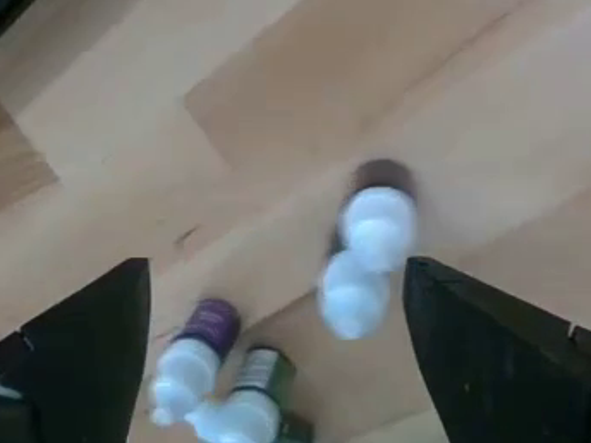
<question>How far ahead, along the approach direction, is the tiny white-capped bottle located at 191,359 from the gripper fingers?
[A] 42 millimetres
[B] 20 millimetres
[C] 190 millimetres
[D] 89 millimetres</question>
<answer>A</answer>
<question>which way to nudge the arm for the tiny white-capped bottle located at 191,359, left or right
[A] left
[B] right</question>
<answer>A</answer>
<question>In its own camera frame, must the tool tip rise or drop to point straight at the tiny white-capped bottle located at 191,359?
[A] down
[B] up</question>
<answer>A</answer>
